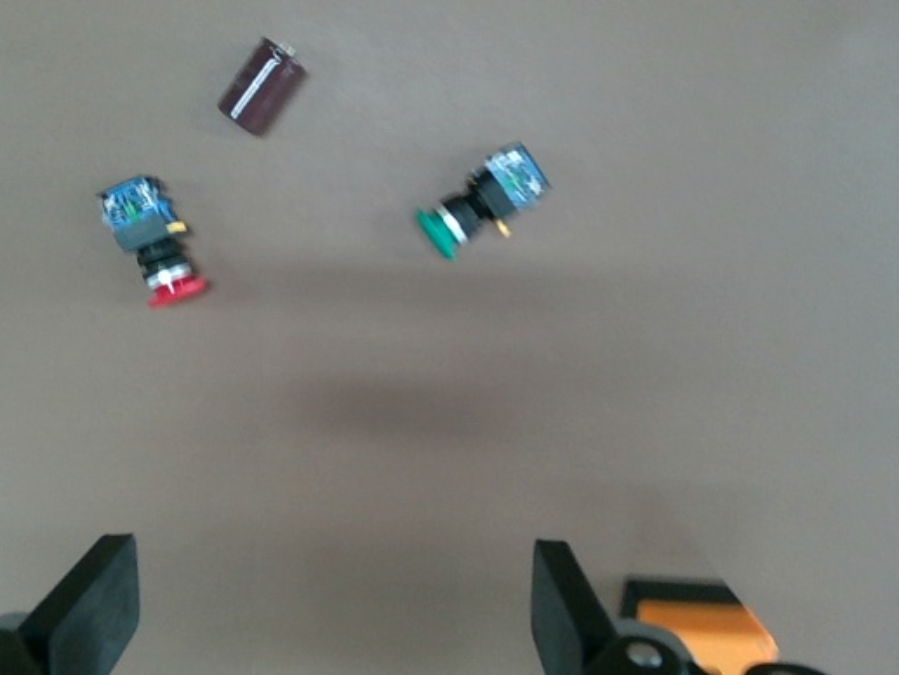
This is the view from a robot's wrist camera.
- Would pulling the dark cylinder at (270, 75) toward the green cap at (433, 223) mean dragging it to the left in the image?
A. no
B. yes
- A. no
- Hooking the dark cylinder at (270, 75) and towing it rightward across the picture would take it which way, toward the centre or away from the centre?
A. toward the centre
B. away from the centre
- A. toward the centre
